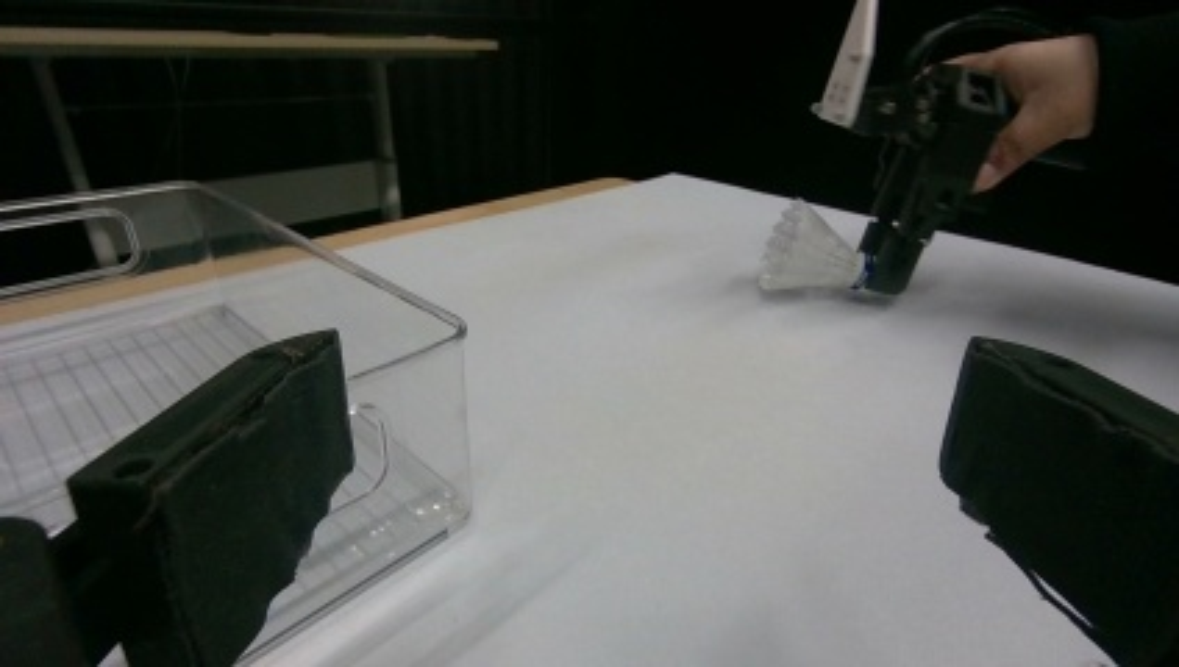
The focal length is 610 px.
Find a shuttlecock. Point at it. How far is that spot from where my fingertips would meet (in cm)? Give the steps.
Where the fingertips would meet: at (641, 373), depth ~ 11.4 cm
Shuttlecock: at (810, 251), depth ~ 40.7 cm
Ahead = object depth - fingertip depth = 40.7 - 11.4 = 29.3 cm
Right of the fingertips ~ 13.9 cm
Down from the fingertips ~ -6.3 cm
Straight-line distance = sqrt(ahead**2 + right**2 + down**2) = sqrt(29.3**2 + 13.9**2 + (-6.3)**2) = 33.0 cm
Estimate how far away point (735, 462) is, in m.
0.260
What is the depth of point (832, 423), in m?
0.288
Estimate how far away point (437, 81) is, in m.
2.038
